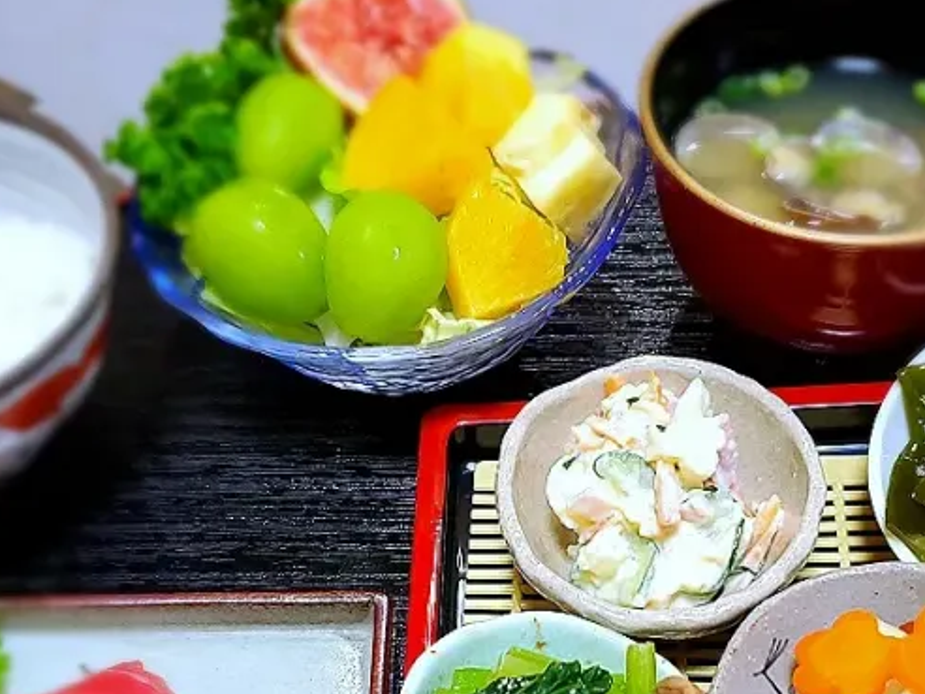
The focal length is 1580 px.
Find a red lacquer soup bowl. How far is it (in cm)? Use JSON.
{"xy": [831, 262], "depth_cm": 38.0}
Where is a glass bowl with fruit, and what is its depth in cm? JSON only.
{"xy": [376, 177], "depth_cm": 44.0}
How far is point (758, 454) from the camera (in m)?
0.414
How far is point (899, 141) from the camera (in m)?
0.410
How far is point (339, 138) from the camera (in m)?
0.454
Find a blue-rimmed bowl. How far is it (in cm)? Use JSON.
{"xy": [446, 352], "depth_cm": 41.5}
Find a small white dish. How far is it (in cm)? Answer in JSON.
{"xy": [895, 442], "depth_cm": 38.3}
